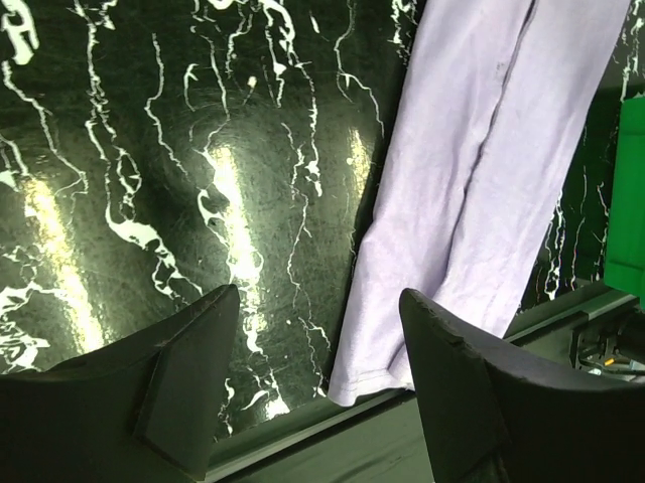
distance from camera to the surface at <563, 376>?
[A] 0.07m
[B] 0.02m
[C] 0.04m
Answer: A
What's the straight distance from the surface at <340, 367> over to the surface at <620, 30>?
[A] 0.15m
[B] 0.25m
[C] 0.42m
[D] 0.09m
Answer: C
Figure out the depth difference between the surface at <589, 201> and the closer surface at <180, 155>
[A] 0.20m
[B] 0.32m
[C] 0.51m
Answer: A
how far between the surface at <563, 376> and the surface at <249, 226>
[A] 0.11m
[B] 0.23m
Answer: B
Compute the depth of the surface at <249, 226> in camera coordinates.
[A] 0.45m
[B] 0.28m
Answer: B
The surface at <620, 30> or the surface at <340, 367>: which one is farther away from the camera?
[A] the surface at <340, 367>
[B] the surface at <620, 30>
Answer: B
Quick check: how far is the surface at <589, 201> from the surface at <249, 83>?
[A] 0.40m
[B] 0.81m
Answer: A
